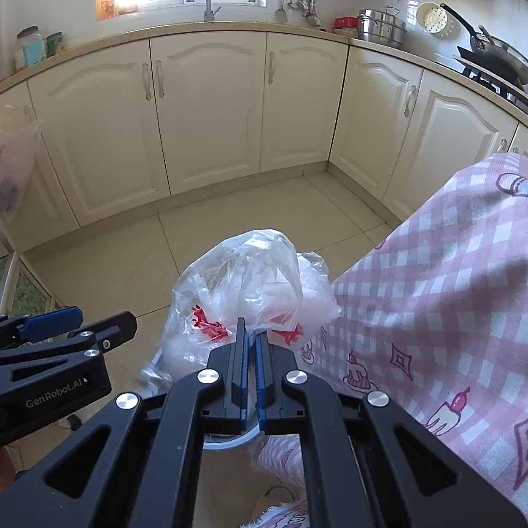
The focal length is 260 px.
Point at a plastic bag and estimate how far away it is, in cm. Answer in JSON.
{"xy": [253, 276], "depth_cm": 14.1}
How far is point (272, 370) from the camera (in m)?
0.088
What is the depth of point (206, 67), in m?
0.728
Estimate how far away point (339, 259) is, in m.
0.986
